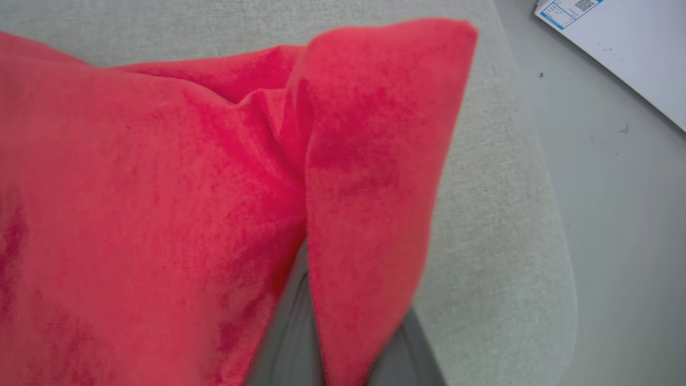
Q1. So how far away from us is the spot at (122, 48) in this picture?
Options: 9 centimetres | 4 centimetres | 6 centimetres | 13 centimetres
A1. 13 centimetres

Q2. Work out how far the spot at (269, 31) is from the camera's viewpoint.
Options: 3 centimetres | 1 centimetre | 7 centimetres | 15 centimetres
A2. 15 centimetres

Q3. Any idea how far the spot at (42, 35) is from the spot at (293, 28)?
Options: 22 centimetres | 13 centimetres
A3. 13 centimetres

